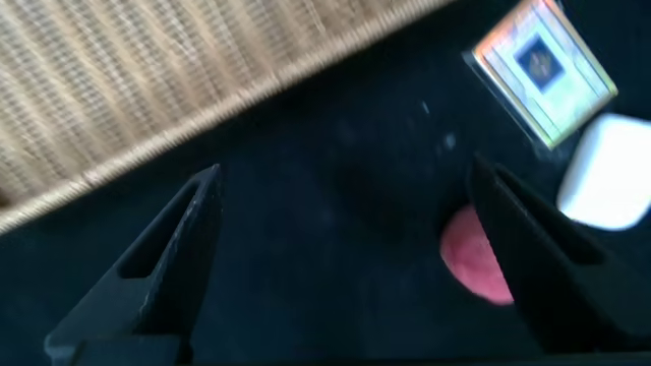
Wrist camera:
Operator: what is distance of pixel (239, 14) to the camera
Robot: 0.228 m
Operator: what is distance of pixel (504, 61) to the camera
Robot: 0.232 m
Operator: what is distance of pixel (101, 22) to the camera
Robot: 0.225 m
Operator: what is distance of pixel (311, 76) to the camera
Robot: 0.248 m
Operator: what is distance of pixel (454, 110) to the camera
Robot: 0.259 m
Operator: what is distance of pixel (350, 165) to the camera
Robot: 0.268 m
